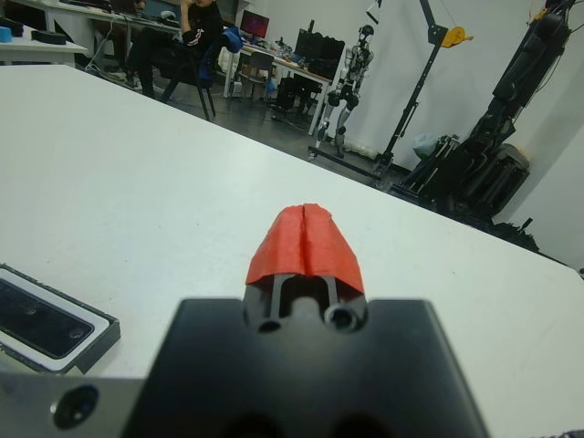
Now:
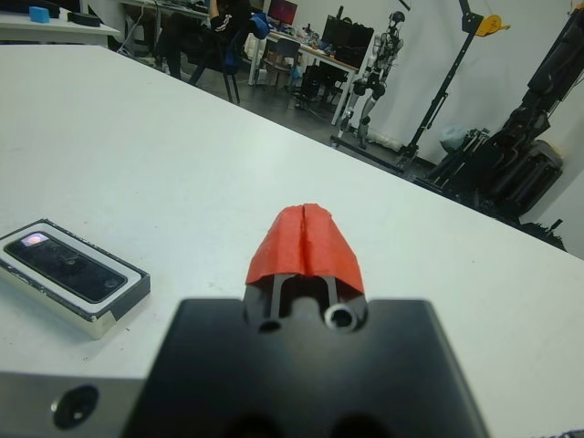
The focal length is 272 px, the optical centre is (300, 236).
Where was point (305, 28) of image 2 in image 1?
[278, 42]
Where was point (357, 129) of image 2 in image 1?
[333, 138]
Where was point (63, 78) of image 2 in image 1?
[25, 102]
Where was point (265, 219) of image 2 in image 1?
[244, 243]
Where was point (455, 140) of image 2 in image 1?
[427, 147]
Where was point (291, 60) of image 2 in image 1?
[266, 73]
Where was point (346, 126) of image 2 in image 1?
[323, 136]
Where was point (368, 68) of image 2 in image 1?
[341, 80]
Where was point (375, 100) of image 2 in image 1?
[349, 111]
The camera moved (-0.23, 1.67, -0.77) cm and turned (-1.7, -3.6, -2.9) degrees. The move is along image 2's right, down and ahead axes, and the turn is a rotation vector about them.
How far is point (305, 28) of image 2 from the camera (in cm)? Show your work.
Match in image 1: (278, 42)
Lens distortion: small
Corrected for the turn = (278, 42) rotated by (1.7, 3.6, 2.9) degrees = (305, 30)
Parallax in y = 30 - 28 = 2 px, too small to triangulate
Estimated depth ≈ 312.0 cm
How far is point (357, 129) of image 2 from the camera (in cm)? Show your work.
Match in image 1: (333, 138)
Lens distortion: small
Corrected for the turn = (333, 138) rotated by (1.7, 3.6, 2.9) degrees = (356, 130)
Parallax in x = 356 - 357 = -1 px, too small to triangulate
Estimated depth ≈ 288.3 cm
